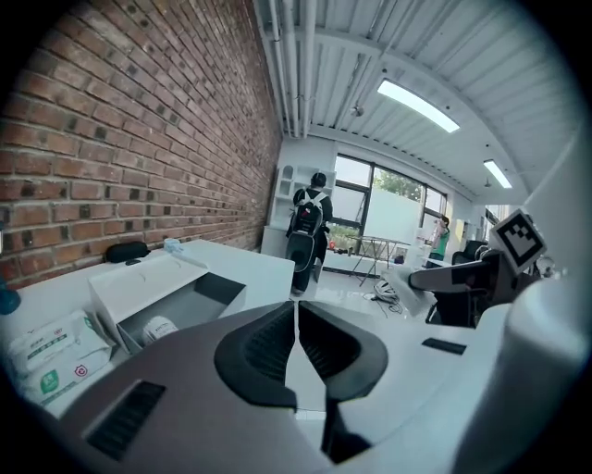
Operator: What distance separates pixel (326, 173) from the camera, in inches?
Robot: Around 92.9 in.
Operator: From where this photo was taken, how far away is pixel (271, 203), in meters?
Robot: Pixel (271, 203) sits about 2.538 m away.
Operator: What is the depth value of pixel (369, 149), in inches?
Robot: Maybe 95.9 in.
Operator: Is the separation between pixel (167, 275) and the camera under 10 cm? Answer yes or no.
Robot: No.
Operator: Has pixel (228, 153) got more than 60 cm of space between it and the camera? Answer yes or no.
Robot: Yes.
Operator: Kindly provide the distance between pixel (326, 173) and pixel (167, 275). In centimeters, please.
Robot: My estimate is 258.1 cm.
